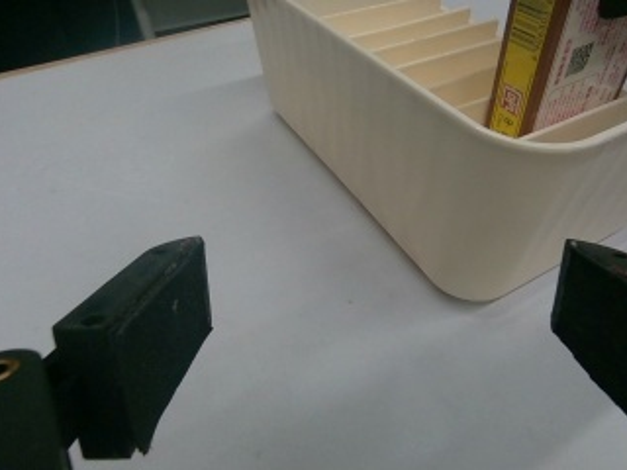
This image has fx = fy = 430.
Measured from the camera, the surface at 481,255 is 20.0 centimetres away.
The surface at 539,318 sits 22.6 centimetres from the camera.
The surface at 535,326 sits 22.3 centimetres from the camera.
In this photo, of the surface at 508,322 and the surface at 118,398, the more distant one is the surface at 508,322.
